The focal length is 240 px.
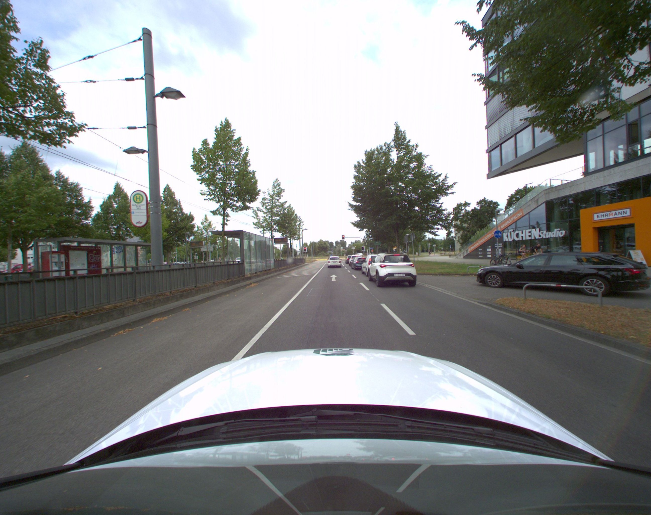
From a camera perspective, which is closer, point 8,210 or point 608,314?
point 608,314

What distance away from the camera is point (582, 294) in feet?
27.1

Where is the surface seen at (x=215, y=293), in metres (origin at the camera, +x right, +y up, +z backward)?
(-4.50, -1.45, -9.57)

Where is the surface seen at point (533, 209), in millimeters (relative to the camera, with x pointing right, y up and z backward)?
(19295, 4321, -23088)

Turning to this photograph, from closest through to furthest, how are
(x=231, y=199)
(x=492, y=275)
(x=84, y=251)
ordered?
(x=492, y=275)
(x=231, y=199)
(x=84, y=251)

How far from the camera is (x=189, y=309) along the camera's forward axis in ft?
24.1

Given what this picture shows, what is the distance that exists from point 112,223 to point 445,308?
132ft

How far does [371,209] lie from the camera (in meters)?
23.3

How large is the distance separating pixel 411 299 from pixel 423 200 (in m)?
16.5

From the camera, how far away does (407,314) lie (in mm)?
6114

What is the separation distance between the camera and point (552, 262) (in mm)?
9021

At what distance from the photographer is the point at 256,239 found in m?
16.8

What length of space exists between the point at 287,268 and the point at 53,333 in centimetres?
2216

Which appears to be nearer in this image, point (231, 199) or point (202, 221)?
point (231, 199)

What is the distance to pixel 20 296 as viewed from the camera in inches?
163

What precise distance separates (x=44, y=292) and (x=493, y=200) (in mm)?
85186

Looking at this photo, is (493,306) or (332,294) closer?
(493,306)

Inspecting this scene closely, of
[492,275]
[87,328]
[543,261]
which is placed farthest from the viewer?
[492,275]

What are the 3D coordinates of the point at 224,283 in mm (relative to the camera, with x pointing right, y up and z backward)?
(-4928, -1248, -11409)

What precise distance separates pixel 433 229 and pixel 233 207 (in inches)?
664

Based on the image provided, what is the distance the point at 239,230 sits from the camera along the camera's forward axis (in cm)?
1435

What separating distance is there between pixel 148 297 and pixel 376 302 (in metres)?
6.90

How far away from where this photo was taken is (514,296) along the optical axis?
766 centimetres
